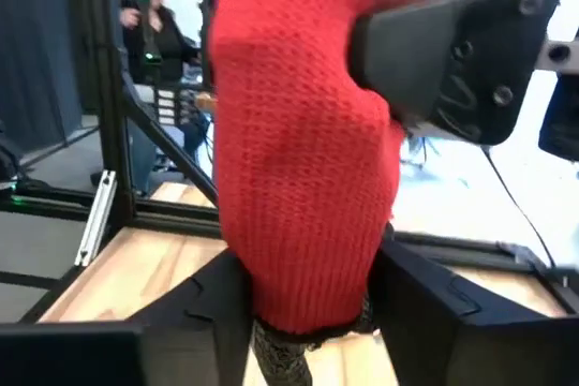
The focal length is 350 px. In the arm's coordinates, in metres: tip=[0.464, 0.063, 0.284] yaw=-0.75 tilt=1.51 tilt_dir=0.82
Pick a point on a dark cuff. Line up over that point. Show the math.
Dark cuff: at (287, 342)
Spot straight below the gripper: below the image
Error right in the image ≈ -0.009 m
Error up in the image ≈ -0.025 m, after correcting for the viewing angle (in raw pixels, the point is above the landing spot)
Image right, in the arm's axes = (cos(yaw), sin(yaw)) = (cos(-0.75), sin(-0.75)) = (0.732, -0.682)
Image up, in the arm's axes = (-sin(yaw), cos(yaw)) = (0.682, 0.732)
Move = error right · image right + error up · image up = -0.009 · (0.732, -0.682) + (-0.025) · (0.682, 0.732) = (-0.024, -0.012) m
Target = tip + move = (0.464, 0.063) + (-0.024, -0.012) = (0.440, 0.051) m
Distance to move = √((-0.024)² + (-0.012)²) = 0.027 m
Lined up already (within 0.02 m)? 0.027 ≥ 0.02, so no
